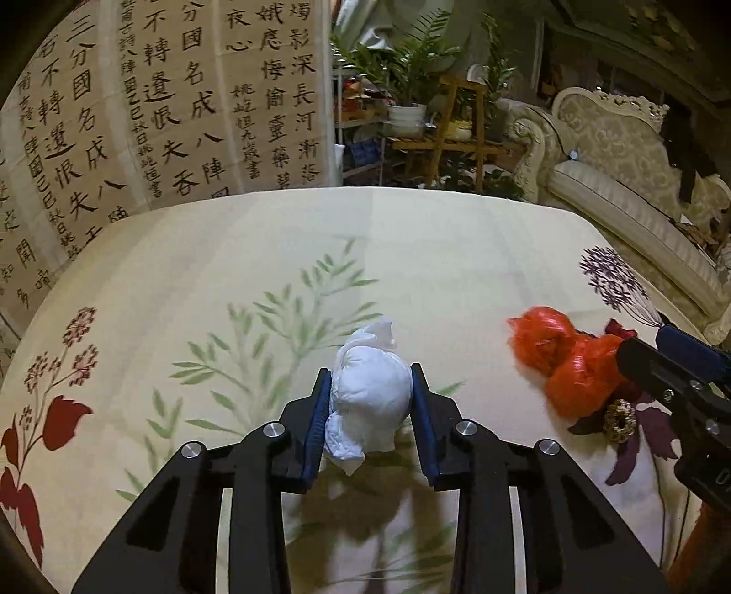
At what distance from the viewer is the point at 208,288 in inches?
7.79

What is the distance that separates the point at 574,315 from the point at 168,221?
0.453m

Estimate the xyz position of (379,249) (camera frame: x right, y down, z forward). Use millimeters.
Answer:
(9, -47, 229)

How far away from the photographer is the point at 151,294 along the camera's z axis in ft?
0.632

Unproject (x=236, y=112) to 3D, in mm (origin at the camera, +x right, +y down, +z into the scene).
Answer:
(-365, -535, 571)

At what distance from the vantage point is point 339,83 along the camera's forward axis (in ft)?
2.769

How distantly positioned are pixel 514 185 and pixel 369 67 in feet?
2.950

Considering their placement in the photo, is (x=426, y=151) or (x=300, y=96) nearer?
(x=300, y=96)

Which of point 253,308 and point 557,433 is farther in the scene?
point 253,308

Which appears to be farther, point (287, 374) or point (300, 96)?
point (300, 96)

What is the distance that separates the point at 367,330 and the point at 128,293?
24.3cm

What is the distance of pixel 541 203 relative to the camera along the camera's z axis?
125.6 cm

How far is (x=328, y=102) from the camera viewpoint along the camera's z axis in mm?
727

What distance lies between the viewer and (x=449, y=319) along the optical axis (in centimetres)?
18.0

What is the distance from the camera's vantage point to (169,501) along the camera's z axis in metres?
0.045

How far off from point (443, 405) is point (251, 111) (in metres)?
0.857

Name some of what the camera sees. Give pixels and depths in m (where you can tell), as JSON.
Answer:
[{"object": "floral tablecloth", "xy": [229, 256], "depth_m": 0.225}, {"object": "crumpled white paper wad", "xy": [373, 398], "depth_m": 0.089}, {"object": "plant shelf", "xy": [439, 128], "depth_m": 0.904}, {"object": "ornate sofa", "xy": [631, 183]}, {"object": "calligraphy screen", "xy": [160, 105]}]

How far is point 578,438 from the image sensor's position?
11.6cm
